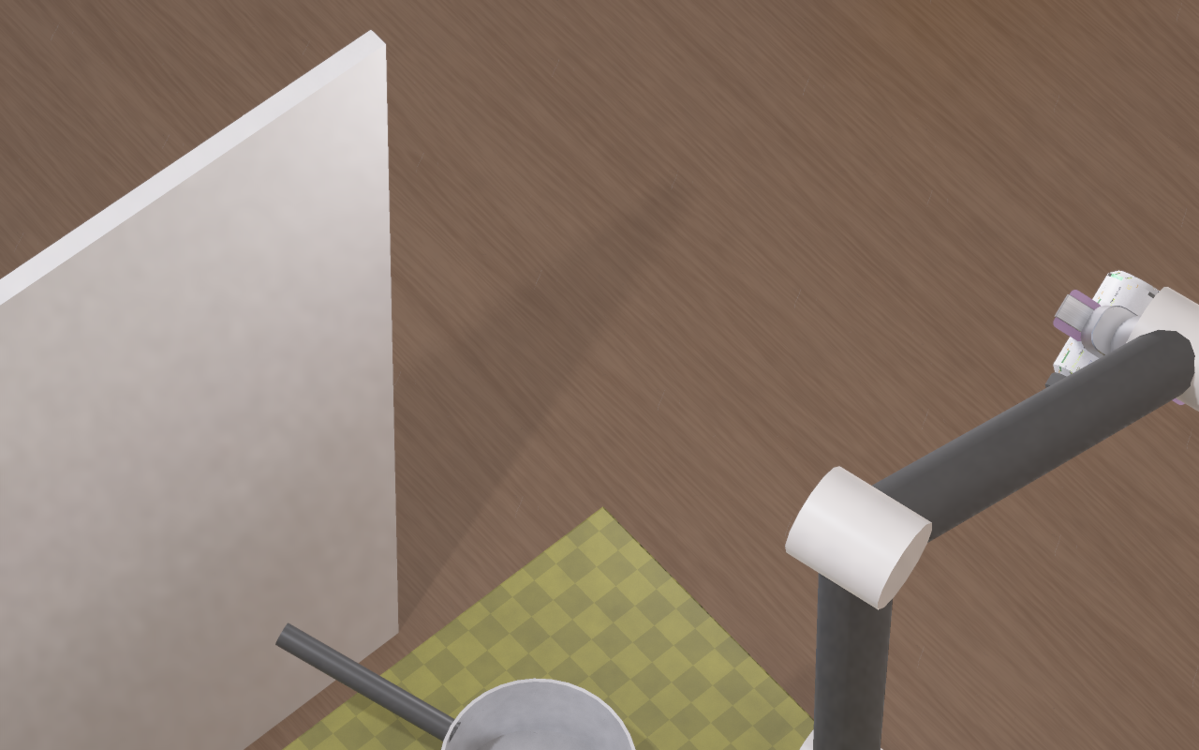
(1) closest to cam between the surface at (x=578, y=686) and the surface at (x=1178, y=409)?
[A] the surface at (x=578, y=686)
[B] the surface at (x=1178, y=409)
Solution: A
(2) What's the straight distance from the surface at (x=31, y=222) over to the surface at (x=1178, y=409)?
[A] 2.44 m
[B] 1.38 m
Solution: B
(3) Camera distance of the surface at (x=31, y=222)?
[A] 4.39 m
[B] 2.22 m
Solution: A
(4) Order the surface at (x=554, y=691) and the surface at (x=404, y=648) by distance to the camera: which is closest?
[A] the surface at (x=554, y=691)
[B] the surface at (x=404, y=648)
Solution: A
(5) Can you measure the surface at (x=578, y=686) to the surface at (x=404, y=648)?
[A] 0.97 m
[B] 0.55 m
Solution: A
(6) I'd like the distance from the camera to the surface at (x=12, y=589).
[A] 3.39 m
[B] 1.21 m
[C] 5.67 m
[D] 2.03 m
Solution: A
